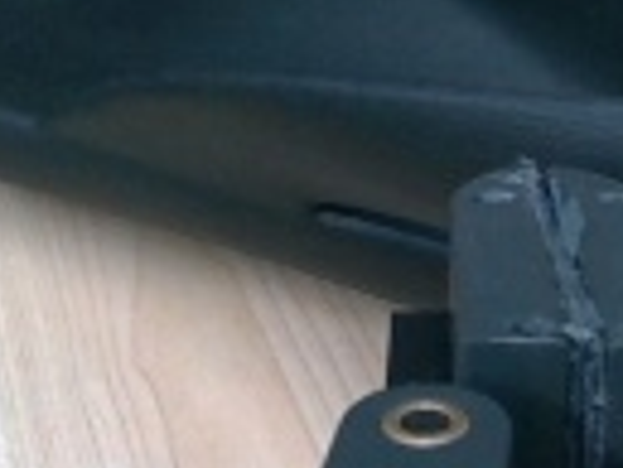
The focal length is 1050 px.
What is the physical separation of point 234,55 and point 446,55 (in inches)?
1.58

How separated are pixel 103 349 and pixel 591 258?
0.418 feet

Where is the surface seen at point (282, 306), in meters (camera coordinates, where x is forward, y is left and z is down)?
(0.193, 0.004, 0.013)

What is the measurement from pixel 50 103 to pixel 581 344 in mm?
150

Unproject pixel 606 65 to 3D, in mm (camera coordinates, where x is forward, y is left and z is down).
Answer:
(171, -50, -28)

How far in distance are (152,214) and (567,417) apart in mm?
133

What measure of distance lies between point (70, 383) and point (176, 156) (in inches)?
1.80

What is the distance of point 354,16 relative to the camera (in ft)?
0.635

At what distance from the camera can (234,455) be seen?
17.9 cm

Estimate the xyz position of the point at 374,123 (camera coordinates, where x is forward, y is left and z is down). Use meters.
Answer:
(0.151, -0.009, -0.016)

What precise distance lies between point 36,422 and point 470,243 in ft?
0.402

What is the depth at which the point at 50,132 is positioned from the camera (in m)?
0.204

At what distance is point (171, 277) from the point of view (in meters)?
0.203

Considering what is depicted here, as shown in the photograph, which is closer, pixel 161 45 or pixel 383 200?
pixel 383 200

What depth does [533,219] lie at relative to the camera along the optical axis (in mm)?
96

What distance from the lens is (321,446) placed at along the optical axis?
176 millimetres

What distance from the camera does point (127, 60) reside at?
205mm

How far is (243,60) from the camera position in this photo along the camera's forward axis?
194 millimetres

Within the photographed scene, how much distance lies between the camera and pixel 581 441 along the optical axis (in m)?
0.078
